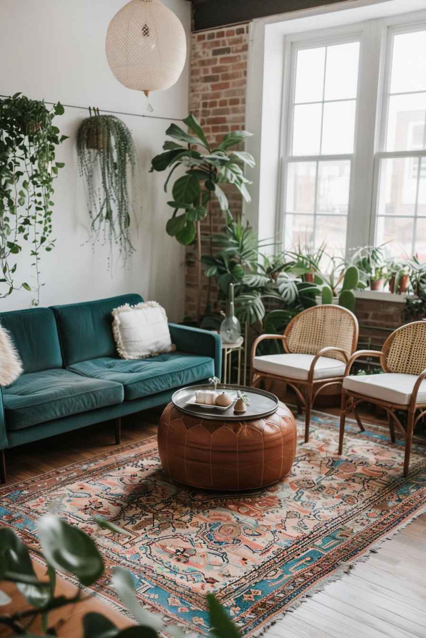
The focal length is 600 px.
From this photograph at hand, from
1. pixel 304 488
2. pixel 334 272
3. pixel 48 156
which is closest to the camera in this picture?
pixel 304 488

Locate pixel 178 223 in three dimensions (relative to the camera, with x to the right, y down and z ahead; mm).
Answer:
(-283, -773, 4879)

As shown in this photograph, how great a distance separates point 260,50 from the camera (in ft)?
16.8

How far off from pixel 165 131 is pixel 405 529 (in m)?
3.86

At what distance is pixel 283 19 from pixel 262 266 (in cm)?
204

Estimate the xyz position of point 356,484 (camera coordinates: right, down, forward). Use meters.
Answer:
(0.81, 0.94, 3.41)

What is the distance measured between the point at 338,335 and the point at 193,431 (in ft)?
5.92

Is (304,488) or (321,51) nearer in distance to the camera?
(304,488)

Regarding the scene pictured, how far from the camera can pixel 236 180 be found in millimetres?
4926

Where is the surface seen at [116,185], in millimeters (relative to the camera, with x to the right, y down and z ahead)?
(-777, -1080, 4855)

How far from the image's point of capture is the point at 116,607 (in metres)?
2.27

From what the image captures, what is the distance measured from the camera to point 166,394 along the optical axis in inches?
166

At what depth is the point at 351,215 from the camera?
5152 millimetres

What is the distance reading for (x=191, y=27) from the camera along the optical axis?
5551 millimetres

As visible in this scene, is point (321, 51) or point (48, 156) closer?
point (48, 156)

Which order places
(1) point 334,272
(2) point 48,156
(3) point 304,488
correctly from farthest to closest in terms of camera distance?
(1) point 334,272
(2) point 48,156
(3) point 304,488

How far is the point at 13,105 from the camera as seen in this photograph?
381 centimetres

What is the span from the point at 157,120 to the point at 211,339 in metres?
2.10

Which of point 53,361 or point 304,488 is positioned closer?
point 304,488

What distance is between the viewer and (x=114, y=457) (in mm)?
3734

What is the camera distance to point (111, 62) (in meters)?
3.34

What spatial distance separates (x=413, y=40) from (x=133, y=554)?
4.33m

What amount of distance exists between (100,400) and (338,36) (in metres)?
3.64
